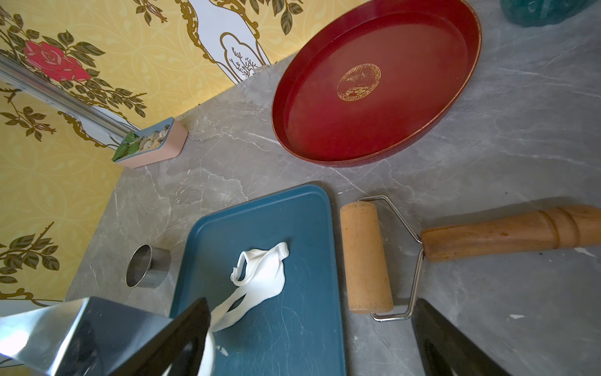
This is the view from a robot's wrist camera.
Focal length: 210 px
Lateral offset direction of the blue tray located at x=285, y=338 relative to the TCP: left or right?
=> Left
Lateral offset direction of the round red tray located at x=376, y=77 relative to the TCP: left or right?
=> Right
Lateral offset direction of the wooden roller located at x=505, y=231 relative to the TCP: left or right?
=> Right
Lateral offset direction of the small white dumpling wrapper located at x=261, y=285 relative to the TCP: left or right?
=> Left
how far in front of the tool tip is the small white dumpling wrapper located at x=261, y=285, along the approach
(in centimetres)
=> 12.5 cm
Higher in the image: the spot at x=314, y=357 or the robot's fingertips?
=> The robot's fingertips
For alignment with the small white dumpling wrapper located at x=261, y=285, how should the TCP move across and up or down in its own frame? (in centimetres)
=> Left 5.8 cm, down 13.2 cm
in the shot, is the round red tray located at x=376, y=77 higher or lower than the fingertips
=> Higher
